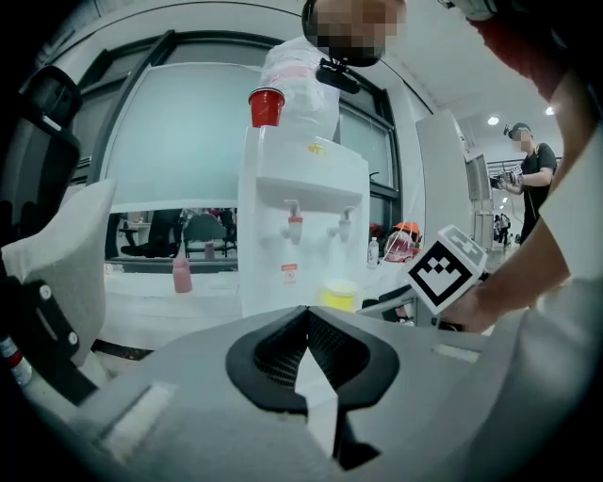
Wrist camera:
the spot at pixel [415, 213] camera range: 45 inches
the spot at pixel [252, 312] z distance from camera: 9 inches
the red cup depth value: 8 inches
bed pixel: bed not visible
